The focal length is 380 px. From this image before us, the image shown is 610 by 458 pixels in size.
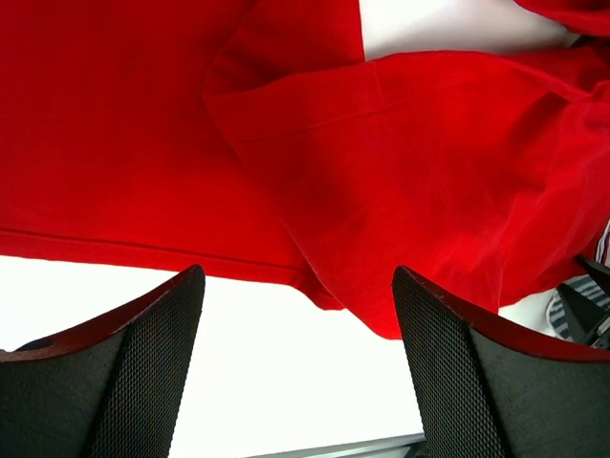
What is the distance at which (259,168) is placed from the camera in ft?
0.644

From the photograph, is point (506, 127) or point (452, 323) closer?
point (452, 323)

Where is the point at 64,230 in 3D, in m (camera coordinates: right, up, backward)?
(-0.110, -0.001, -0.170)

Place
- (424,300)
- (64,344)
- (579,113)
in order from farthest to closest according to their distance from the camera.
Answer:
(579,113) > (424,300) > (64,344)

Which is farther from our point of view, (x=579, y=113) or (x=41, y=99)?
(x=579, y=113)

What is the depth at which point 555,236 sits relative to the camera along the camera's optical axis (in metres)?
0.368

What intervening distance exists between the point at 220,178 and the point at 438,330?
13.0cm

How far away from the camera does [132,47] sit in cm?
14.9

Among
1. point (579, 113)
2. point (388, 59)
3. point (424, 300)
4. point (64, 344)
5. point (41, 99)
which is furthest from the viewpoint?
point (579, 113)

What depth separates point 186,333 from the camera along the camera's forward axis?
0.130 m

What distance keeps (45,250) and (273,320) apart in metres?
0.144

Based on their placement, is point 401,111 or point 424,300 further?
point 401,111

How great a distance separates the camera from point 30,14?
132 mm

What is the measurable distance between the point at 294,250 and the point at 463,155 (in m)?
0.138

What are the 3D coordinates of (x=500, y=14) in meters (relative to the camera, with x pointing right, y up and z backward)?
(0.120, 0.132, -0.229)

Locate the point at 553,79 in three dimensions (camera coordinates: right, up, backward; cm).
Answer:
(17.0, 10.2, -25.5)

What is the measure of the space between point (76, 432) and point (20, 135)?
12.8 centimetres

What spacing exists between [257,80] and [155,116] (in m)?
0.050

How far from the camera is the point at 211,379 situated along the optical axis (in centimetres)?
26.1

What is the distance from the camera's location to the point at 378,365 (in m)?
0.356

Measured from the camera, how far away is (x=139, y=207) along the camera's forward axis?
18.0 cm

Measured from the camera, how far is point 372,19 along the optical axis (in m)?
0.191

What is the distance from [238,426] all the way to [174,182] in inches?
8.60
